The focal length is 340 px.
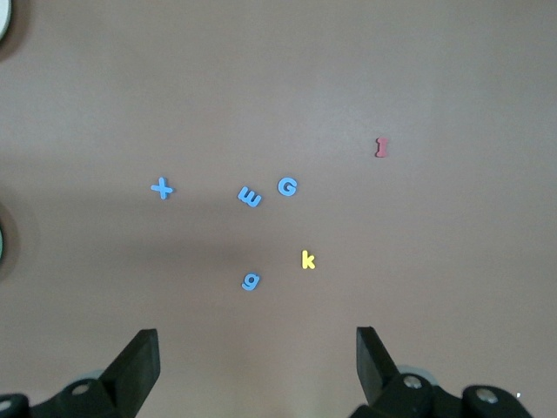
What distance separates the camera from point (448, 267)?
0.59 metres

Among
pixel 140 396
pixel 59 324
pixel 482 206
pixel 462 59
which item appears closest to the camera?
pixel 140 396

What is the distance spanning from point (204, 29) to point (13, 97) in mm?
346

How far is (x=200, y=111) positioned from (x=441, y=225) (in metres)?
0.46

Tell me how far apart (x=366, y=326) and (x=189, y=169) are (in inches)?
16.74

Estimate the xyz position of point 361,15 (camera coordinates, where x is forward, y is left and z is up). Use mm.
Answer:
(528, -128, 309)

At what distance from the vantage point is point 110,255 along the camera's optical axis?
0.61 meters

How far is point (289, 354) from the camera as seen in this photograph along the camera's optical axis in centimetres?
63.1

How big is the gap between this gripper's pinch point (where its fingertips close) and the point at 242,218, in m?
0.43

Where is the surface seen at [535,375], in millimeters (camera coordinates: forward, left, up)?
(625, -477, -309)

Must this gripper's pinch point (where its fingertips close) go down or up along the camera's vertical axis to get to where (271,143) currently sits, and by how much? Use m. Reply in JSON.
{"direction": "up", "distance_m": 0.172}

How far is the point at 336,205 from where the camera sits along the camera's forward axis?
22.88 inches

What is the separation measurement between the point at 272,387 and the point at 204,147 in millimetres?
467

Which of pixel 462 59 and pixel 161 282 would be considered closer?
pixel 462 59

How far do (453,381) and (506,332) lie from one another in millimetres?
135

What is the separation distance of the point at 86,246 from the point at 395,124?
22.94 inches

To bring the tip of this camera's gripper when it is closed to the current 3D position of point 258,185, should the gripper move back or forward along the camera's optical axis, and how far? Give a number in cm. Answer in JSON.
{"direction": "forward", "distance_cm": 41.6}

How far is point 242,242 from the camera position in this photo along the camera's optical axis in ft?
1.96

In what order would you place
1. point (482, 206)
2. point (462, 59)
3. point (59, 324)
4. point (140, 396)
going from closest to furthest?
1. point (140, 396)
2. point (462, 59)
3. point (482, 206)
4. point (59, 324)

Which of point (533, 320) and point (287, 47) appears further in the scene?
point (533, 320)

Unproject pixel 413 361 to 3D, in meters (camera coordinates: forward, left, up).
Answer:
(0.626, -0.250, -0.284)

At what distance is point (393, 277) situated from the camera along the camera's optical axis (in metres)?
0.60

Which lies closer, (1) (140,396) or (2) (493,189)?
(1) (140,396)

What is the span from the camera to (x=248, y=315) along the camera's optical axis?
2.033 feet

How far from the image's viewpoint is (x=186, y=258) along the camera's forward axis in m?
0.60

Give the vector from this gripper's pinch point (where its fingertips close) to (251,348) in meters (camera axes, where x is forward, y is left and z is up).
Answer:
(0.467, 0.043, -0.200)

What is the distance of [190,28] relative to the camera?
0.54 meters
